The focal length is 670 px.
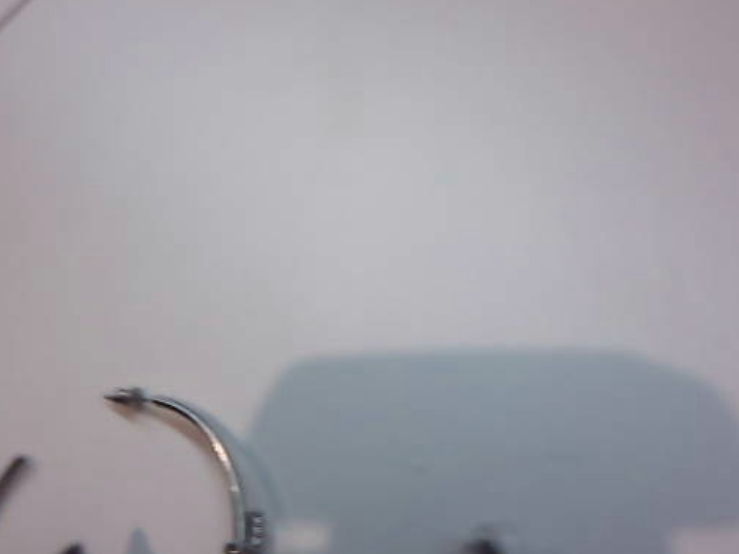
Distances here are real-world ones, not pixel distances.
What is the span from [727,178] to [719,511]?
0.199 ft

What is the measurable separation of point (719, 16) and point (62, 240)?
14.8 cm

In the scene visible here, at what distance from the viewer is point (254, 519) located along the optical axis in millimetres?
115

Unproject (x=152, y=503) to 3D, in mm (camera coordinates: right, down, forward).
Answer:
(-39, 41, 120)

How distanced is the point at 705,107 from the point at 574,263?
0.042 m

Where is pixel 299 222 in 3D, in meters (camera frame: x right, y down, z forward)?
(-0.015, -0.011, 0.140)

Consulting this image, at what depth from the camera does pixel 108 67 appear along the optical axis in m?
0.168

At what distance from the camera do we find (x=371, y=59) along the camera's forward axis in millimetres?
154

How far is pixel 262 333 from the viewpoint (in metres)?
0.131

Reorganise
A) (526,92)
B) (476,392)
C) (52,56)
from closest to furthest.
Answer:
(476,392)
(526,92)
(52,56)

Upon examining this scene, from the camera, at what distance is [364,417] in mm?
120

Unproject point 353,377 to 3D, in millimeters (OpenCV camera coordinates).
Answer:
(-3, 19, 124)

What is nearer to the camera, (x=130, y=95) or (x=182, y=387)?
(x=182, y=387)

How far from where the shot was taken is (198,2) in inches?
6.77

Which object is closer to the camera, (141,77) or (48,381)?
(48,381)

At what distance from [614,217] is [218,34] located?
10.4cm

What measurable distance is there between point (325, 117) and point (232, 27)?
0.128 ft

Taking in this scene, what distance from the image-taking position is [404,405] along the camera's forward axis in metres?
0.120

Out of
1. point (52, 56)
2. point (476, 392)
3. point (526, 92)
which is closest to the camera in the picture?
point (476, 392)

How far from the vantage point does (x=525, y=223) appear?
13.1cm

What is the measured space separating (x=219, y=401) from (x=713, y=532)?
0.279ft

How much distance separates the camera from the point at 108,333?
0.136 m

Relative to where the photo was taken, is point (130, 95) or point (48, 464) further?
point (130, 95)
